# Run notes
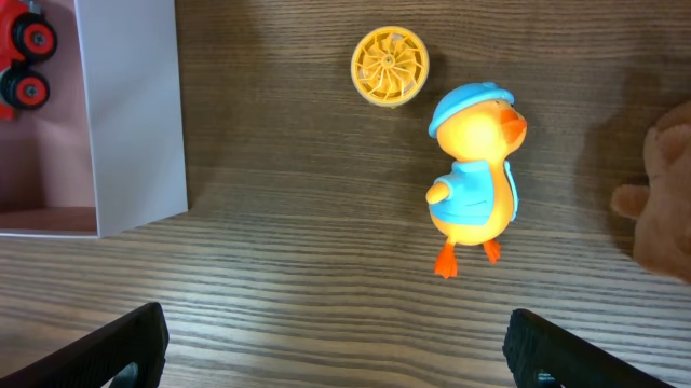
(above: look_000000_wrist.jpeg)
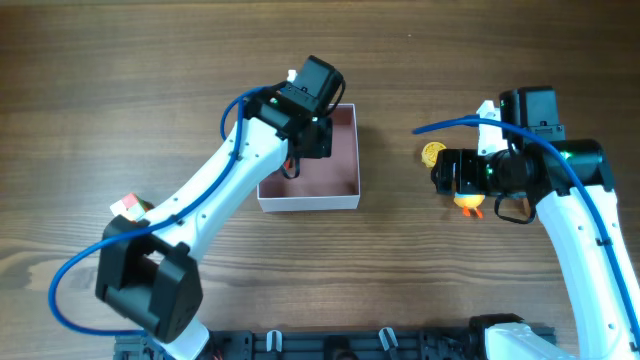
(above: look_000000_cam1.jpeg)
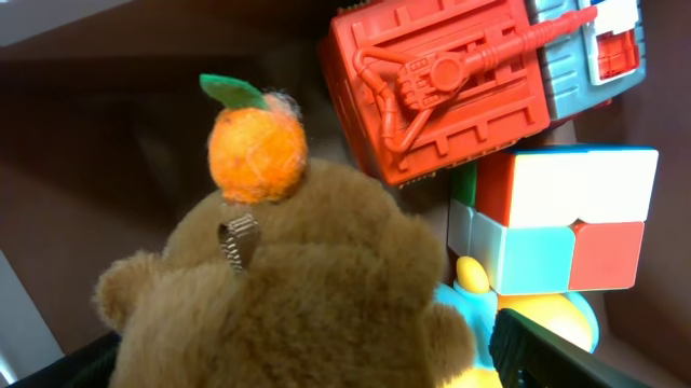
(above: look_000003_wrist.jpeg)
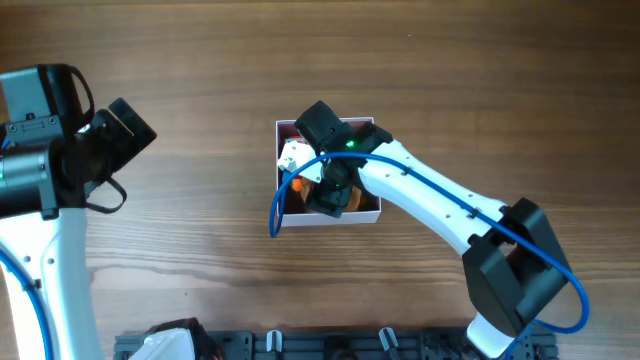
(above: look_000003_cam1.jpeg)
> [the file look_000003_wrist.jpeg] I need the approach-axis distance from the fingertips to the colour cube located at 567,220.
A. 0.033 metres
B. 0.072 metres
A. 0.033 metres
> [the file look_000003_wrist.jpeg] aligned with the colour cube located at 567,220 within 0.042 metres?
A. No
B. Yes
A. No
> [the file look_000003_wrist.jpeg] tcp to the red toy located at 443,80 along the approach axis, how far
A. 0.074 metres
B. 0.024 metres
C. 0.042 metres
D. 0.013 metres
B. 0.024 metres
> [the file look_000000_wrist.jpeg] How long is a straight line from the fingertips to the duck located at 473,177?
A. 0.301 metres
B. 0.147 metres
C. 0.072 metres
B. 0.147 metres
